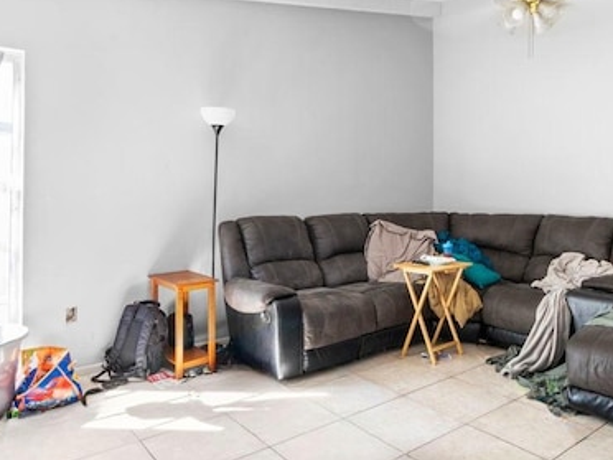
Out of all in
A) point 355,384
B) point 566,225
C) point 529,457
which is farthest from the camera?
point 566,225

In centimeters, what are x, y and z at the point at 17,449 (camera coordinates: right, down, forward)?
(-137, 104, 265)

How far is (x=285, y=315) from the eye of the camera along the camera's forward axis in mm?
3324

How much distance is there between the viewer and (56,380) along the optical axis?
312 cm

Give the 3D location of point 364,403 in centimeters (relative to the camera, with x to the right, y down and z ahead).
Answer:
(34, 99, 308)

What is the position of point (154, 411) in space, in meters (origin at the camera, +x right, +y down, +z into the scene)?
(-0.84, 1.00, 3.04)

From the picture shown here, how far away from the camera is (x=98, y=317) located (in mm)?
3689

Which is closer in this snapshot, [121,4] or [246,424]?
[246,424]

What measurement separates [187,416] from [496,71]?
13.0ft

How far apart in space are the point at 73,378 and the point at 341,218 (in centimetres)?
232

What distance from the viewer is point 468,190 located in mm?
5189

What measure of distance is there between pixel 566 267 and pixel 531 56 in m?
1.95

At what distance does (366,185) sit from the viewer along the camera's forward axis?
505 centimetres

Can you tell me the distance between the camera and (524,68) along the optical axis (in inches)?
180

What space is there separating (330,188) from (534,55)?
2173 millimetres

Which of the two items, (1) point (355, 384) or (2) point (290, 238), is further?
(2) point (290, 238)

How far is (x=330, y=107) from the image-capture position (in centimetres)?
475

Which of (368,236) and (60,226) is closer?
(60,226)

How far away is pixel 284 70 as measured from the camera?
441cm

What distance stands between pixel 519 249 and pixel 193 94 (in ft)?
9.49

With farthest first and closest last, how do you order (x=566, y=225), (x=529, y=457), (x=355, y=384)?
1. (x=566, y=225)
2. (x=355, y=384)
3. (x=529, y=457)

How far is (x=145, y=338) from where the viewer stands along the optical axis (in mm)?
3503

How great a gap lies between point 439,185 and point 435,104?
86 centimetres
